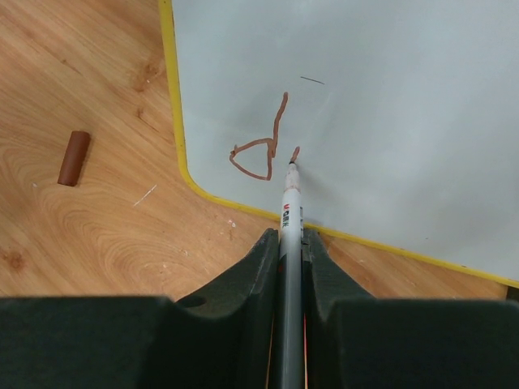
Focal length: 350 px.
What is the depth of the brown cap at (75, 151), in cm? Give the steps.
True size: about 4.2 cm
Opposite edges: (65, 184), (82, 131)
Apparent size = sqrt((82 - 65)^2 + (184 - 131)^2) = 56 px
Distance = focal length * true size / apparent size = 350 * 4.2 / 56 = 26.2 cm
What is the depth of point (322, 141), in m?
0.18
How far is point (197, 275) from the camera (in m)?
0.25
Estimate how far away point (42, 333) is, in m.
0.03
